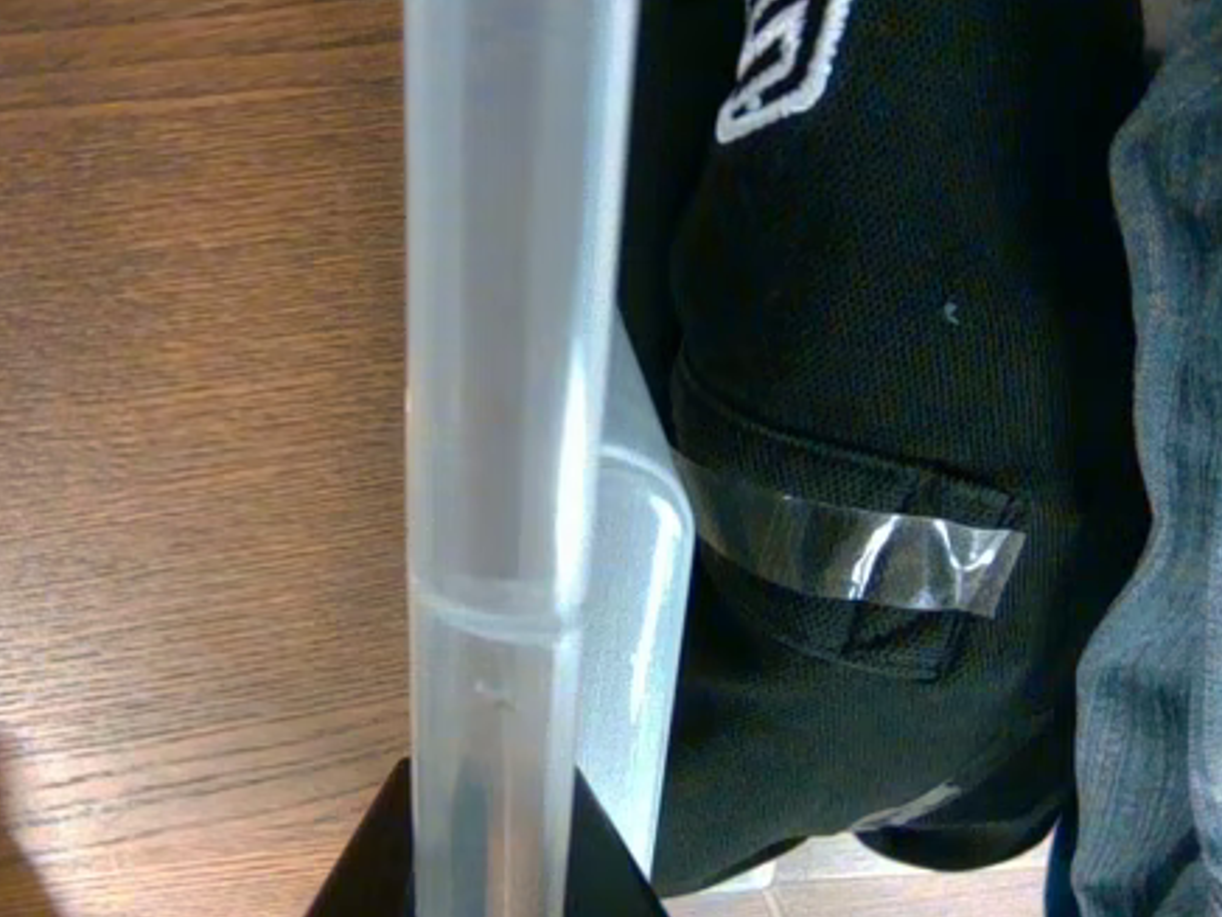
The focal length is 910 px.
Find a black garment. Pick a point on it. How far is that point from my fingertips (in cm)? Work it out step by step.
Where the fingertips would meet: at (485, 803), depth ≈ 9.5 cm
Black garment: at (895, 379), depth ≈ 12.9 cm
Ahead = object depth - fingertip depth = 12.9 - 9.5 = 3.4 cm
Right of the fingertips ≈ 5.8 cm
Down from the fingertips ≈ -4.8 cm
Straight-line distance = √(ahead² + right² + down²) = √(3.4² + 5.8² + (-4.8)²) = 8.3 cm
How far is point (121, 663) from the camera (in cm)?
20.9
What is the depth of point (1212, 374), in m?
0.119
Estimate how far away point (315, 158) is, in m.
0.168
